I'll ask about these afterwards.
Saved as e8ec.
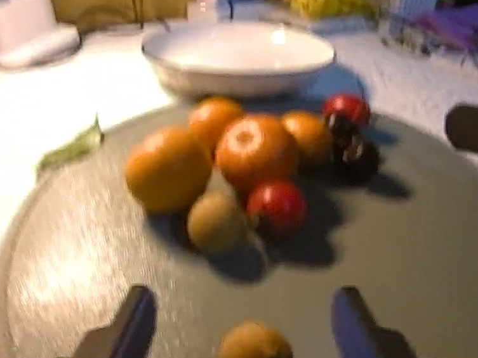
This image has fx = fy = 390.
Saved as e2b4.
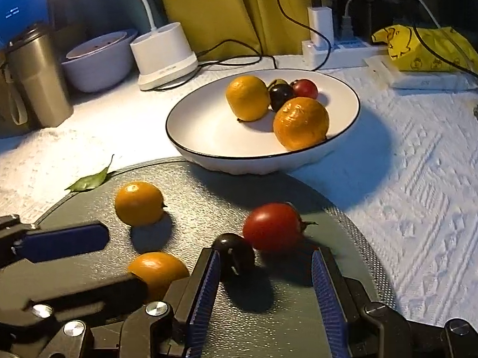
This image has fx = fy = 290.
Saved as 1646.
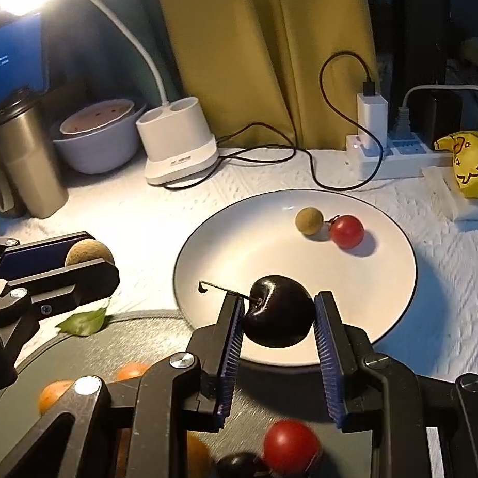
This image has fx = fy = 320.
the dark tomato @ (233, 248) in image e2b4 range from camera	15 centimetres
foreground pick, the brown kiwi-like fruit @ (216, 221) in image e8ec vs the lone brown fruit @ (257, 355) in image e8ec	The lone brown fruit
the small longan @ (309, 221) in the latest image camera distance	27 centimetres
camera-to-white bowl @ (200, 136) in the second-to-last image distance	27 centimetres
